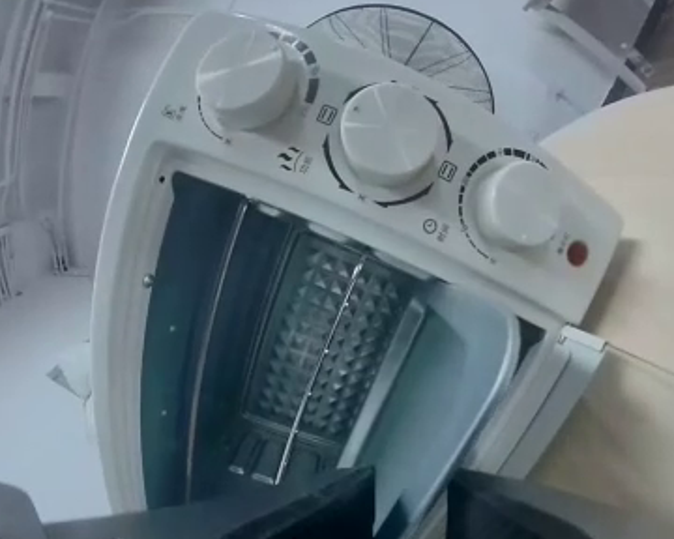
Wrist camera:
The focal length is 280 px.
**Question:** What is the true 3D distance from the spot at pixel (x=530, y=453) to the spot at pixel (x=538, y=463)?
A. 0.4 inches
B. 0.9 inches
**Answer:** B.

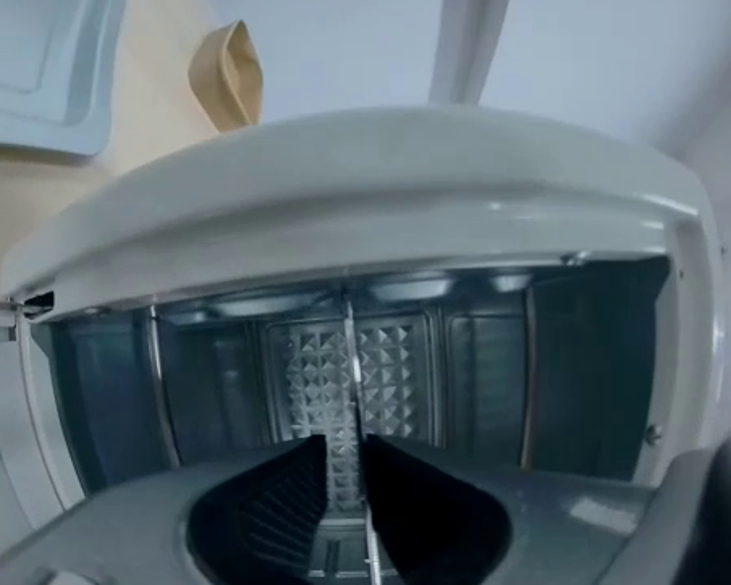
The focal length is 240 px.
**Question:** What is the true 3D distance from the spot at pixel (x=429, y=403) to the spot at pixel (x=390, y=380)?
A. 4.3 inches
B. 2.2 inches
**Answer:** B.

